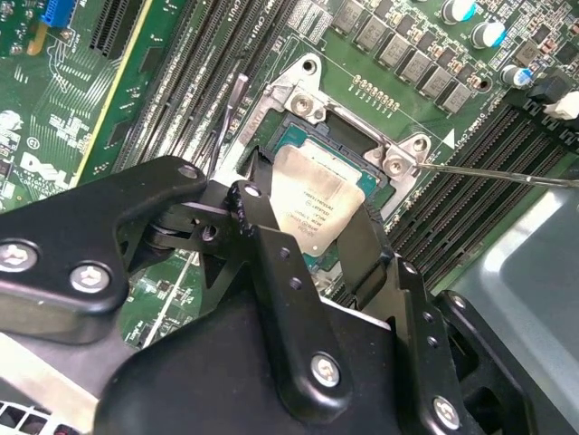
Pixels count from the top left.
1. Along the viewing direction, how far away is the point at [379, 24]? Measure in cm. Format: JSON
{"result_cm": 12.5}
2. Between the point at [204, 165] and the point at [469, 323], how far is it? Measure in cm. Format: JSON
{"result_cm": 11.5}
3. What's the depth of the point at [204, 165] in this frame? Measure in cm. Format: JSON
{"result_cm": 15.4}
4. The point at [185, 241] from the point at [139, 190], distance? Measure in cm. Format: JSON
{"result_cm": 2.3}
